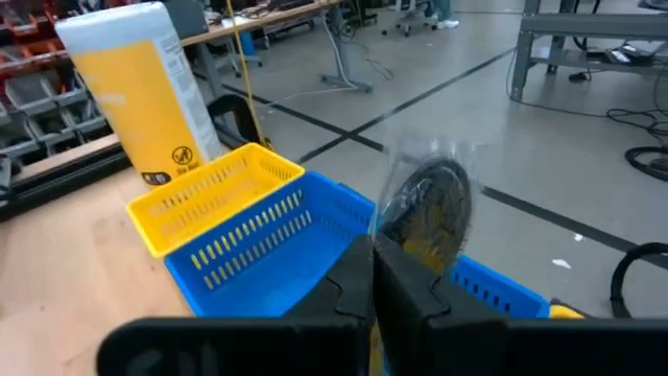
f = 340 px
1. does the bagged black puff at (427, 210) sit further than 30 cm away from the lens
no
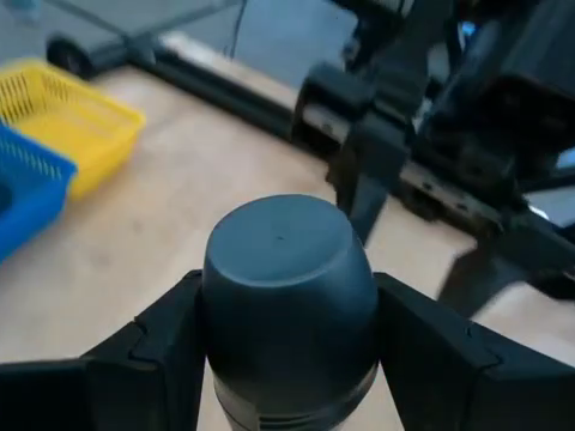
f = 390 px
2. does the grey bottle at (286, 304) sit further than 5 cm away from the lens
yes
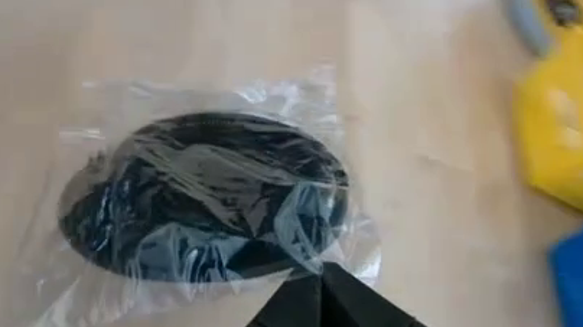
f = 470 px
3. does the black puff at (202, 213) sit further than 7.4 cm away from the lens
yes
